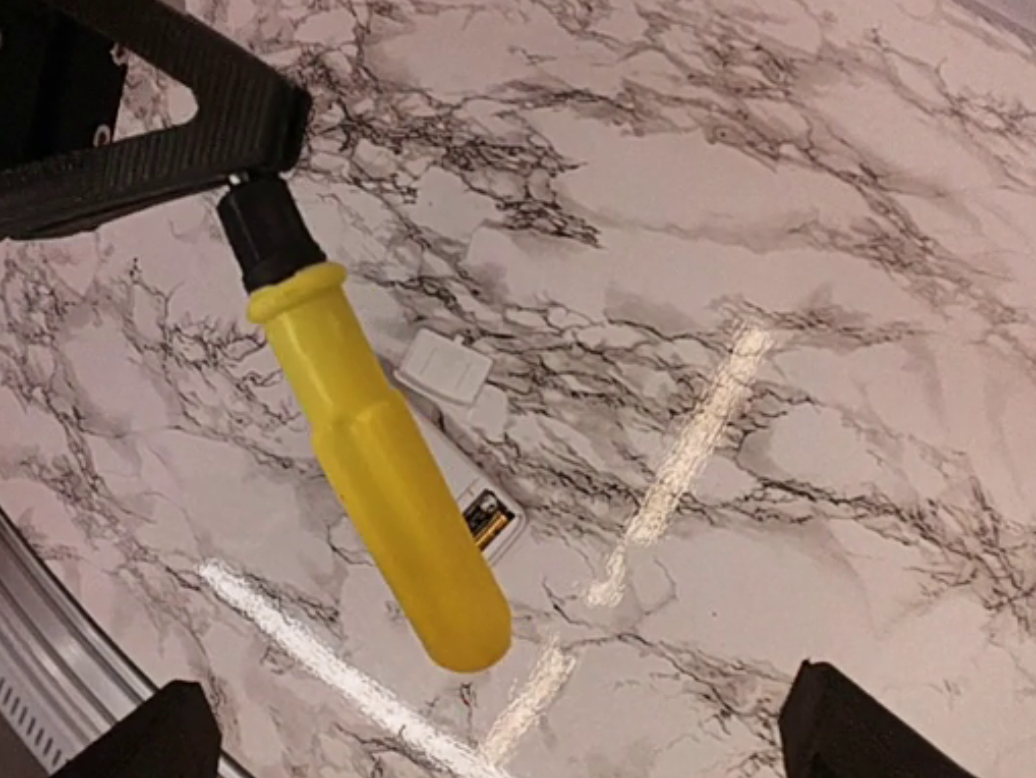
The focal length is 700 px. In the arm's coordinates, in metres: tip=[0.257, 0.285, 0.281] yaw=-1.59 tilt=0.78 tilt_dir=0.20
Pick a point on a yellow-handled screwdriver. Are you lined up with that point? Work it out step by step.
Yellow-handled screwdriver: at (377, 463)
Spot straight below the gripper: (601, 615)
Error right in the image ≈ -0.023 m
Error up in the image ≈ 0.041 m
Image right, in the arm's axes = (cos(yaw), sin(yaw)) = (cos(-1.59), sin(-1.59)) = (-0.019, -1.000)
Image up, in the arm's axes = (-sin(yaw), cos(yaw)) = (1.000, -0.019)
Move = error right * image right + error up * image up = -0.023 * (-0.019, -1.000) + 0.041 * (1.000, -0.019) = (0.041, 0.022) m
Target = tip + move = (0.257, 0.285) + (0.041, 0.022) = (0.298, 0.307) m
Length of the move = sqrt(0.041^2 + 0.022^2) = 0.047 m
Lined up (within 0.02 m)? 0.047 >= 0.02, so no
